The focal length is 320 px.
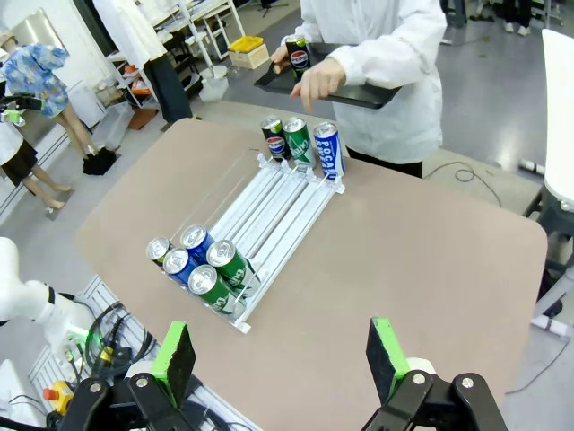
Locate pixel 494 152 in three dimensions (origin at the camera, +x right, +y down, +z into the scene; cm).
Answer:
(130.4, -45.5, 172.6)

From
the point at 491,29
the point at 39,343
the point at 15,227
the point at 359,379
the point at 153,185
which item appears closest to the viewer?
the point at 359,379

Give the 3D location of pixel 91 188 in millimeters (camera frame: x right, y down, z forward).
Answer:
(-1860, -342, 2672)

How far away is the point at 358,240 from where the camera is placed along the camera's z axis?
24.99 inches

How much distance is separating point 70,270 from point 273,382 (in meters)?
2.314

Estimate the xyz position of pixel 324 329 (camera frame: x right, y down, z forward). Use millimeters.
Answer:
(64, 184, 551)

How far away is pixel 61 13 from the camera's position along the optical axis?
8.609 ft

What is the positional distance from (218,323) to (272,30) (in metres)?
3.896

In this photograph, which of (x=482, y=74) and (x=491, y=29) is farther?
(x=491, y=29)

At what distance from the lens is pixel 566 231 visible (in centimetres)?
97.3

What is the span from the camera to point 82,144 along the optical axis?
2540 mm

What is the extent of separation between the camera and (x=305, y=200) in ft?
2.360

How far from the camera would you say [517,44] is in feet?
7.920

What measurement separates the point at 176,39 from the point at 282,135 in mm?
2499

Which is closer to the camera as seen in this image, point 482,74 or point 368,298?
point 368,298

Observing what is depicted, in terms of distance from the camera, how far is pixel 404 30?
0.560 m

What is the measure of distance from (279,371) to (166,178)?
65.9 centimetres

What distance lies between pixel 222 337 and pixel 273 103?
2.306 m

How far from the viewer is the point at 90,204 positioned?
251.4cm

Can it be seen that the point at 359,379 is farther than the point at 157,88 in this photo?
No

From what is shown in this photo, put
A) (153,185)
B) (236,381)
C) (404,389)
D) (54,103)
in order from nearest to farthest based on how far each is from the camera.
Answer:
(404,389), (236,381), (153,185), (54,103)

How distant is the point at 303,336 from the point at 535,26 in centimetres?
449.2

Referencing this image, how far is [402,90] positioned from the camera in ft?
2.399
